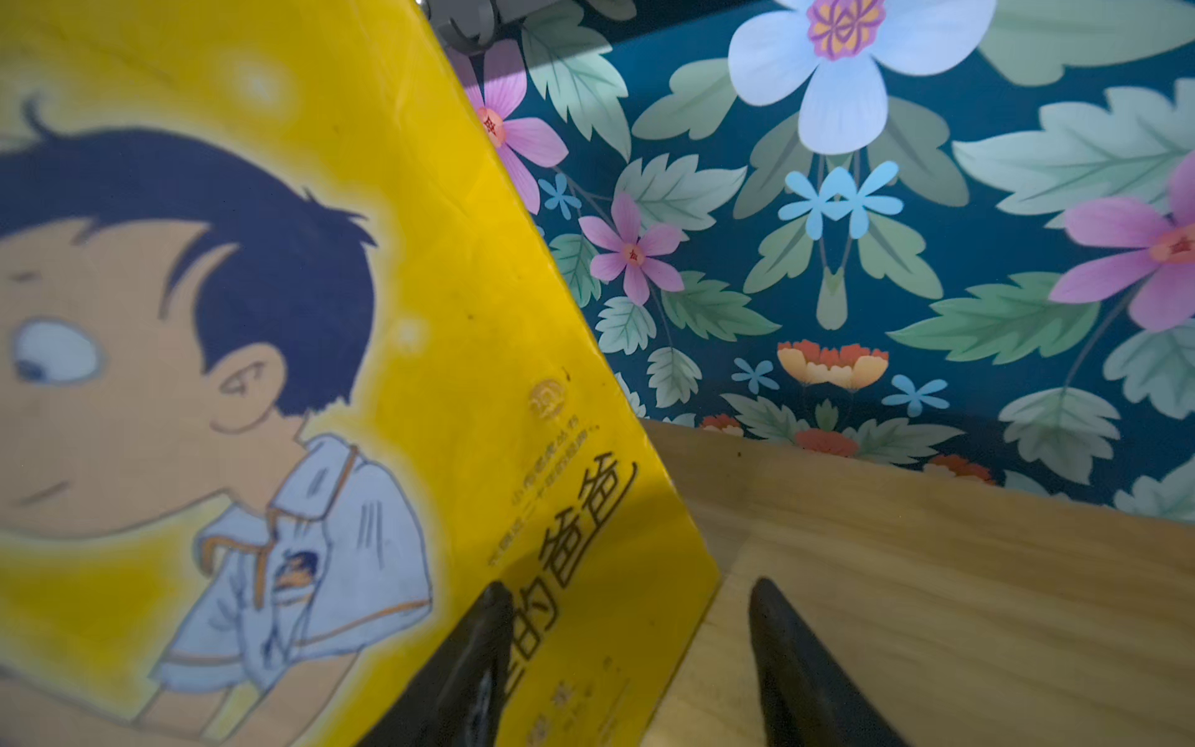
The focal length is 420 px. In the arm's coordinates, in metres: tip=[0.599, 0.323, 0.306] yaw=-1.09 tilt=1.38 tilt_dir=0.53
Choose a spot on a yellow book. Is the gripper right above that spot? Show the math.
Yellow book: at (346, 525)
Where the gripper would land: (680, 703)
Offset right in the image ≈ -0.038 m
Offset up in the image ≈ -0.002 m
Image right, in the arm's axes = (cos(yaw), sin(yaw)) = (cos(-1.09), sin(-1.09)) = (0.462, -0.887)
Image up, in the arm's axes = (-sin(yaw), cos(yaw)) = (0.887, 0.462)
Move = offset right × image right + offset up × image up = -0.038 × (0.462, -0.887) + (-0.002) × (0.887, 0.462) = (-0.019, 0.033) m
Target = tip + move = (0.599, 0.323) + (-0.019, 0.033) = (0.580, 0.356) m
Length of the move = √((-0.019)² + 0.033²) = 0.038 m
Lined up (within 0.02 m)? 0.038 ≥ 0.02, so no
